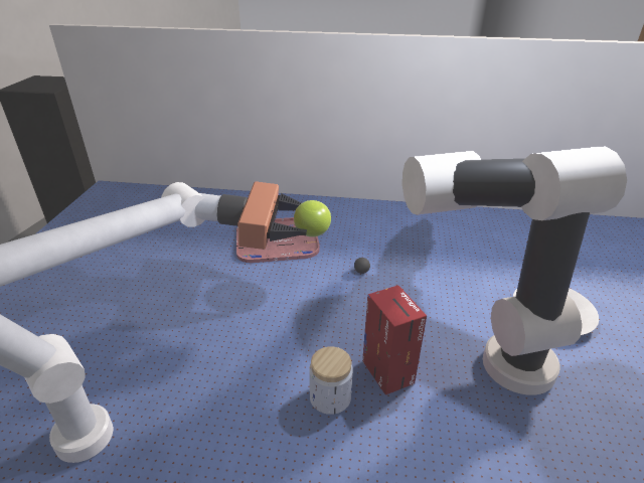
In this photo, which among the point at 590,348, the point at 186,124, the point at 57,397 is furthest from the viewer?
the point at 186,124

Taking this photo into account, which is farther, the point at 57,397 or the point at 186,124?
the point at 186,124

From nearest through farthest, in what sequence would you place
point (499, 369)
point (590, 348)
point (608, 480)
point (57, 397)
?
point (57, 397) < point (608, 480) < point (499, 369) < point (590, 348)

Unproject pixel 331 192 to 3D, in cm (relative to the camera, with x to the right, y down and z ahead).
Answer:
(3.0, -15.3, 145.7)

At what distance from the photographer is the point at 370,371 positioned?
34.65 inches

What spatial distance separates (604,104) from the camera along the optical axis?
120.5 cm

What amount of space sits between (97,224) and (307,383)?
456mm

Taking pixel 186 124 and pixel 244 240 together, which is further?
pixel 186 124

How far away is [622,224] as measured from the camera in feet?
4.37

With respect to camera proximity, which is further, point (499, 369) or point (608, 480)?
point (499, 369)

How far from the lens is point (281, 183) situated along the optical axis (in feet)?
4.80

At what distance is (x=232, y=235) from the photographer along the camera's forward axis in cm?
127.5

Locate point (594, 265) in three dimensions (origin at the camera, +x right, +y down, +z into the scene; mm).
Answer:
(689, 60, 1172)

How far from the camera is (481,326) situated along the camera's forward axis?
98.9 cm

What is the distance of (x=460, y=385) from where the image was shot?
860 millimetres

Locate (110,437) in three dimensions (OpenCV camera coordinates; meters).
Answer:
(-0.348, 0.322, 0.762)

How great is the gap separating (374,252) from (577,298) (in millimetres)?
478

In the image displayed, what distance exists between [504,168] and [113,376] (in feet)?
2.58

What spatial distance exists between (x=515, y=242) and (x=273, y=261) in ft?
2.15

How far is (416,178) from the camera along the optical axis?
790 mm

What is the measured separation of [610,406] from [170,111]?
1302 millimetres

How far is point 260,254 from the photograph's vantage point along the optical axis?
119.9 cm

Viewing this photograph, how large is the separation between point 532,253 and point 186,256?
2.697 feet
